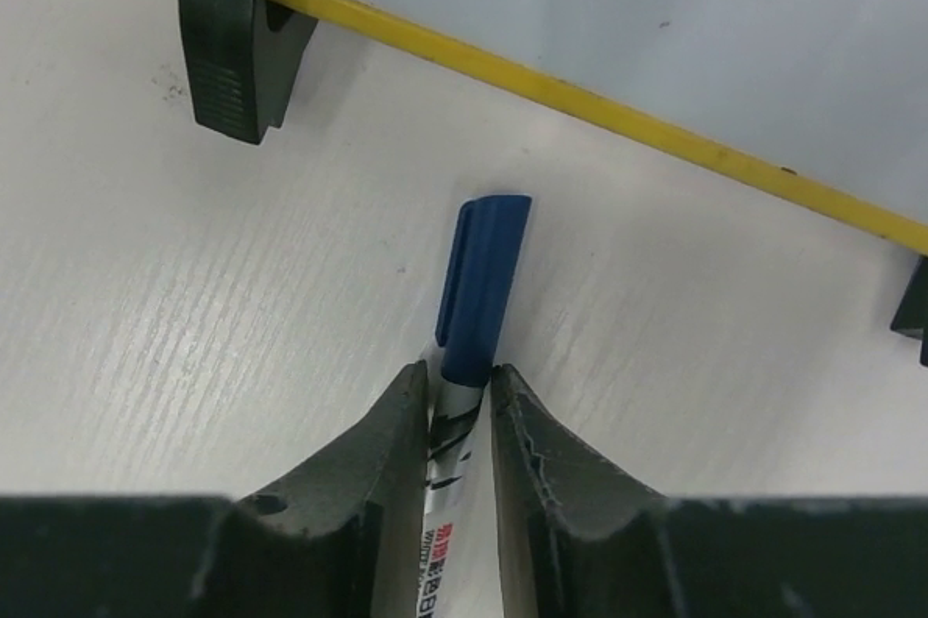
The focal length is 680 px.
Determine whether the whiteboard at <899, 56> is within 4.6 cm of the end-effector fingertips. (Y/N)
N
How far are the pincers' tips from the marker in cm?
4 cm
